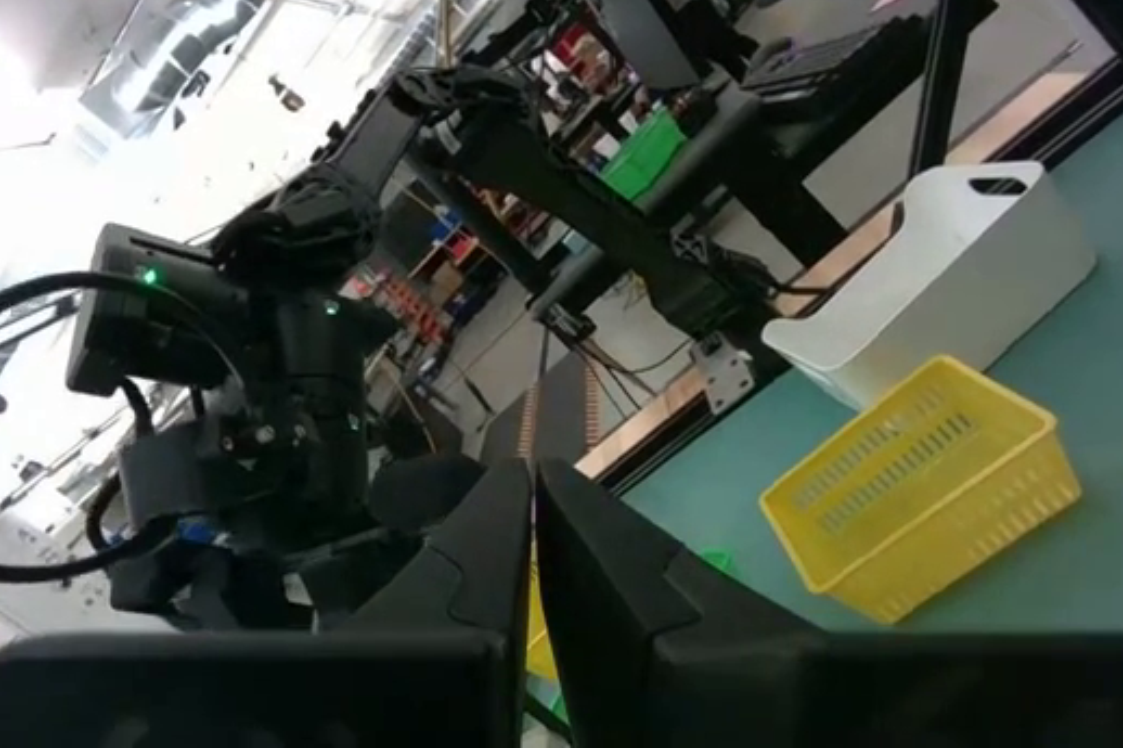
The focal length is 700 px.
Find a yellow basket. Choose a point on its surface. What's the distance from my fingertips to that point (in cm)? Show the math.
Where the fingertips would meet: at (533, 487), depth: about 11.0 cm
Yellow basket: at (918, 456), depth: about 46.9 cm
Forward = object depth - fingertip depth = 46.9 - 11.0 = 35.9 cm
Right of the fingertips: about 29.3 cm
Down from the fingertips: about 4.3 cm
Distance = sqrt(forward^2 + right^2 + down^2) = sqrt(35.9^2 + 29.3^2 + 4.3^2) = 46.5 cm
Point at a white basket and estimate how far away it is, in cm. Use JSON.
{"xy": [985, 261], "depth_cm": 46.3}
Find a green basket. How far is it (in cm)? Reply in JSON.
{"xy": [631, 172], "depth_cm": 111.4}
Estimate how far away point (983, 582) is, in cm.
38.5
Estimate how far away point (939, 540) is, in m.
0.38
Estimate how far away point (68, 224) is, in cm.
378.8
